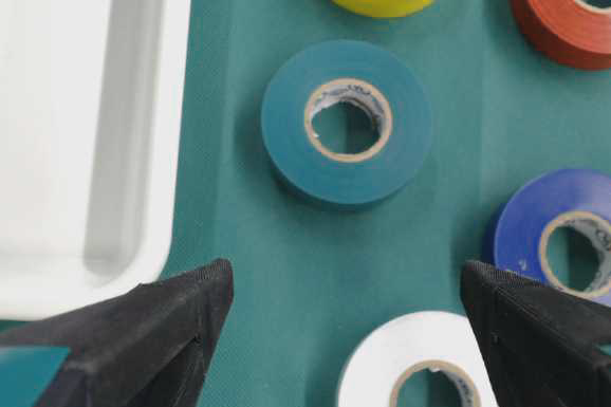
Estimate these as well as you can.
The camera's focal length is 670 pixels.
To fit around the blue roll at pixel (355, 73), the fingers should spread 7.1 centimeters.
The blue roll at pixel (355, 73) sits 28.4 centimeters from the camera.
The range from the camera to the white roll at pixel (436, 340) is 26.9 centimeters.
